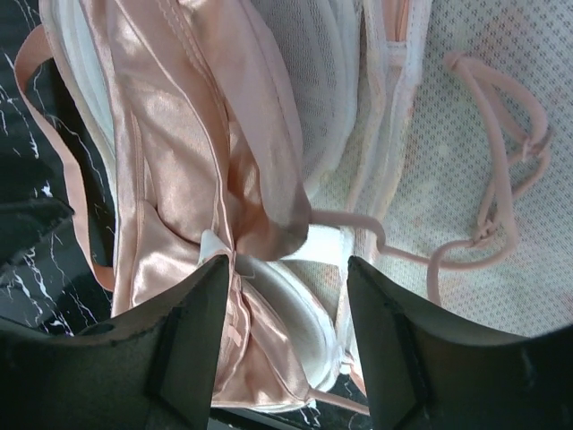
how far r the fingers from the spot at (x=170, y=161)
Give it in cm.
My estimate: 7.5 centimeters.
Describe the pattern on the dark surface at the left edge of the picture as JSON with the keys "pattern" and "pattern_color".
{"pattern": "marble veins", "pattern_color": "white"}
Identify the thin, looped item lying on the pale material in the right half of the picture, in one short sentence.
It is a pink cord with a knot in it.
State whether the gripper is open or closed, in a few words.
The gripper is open.
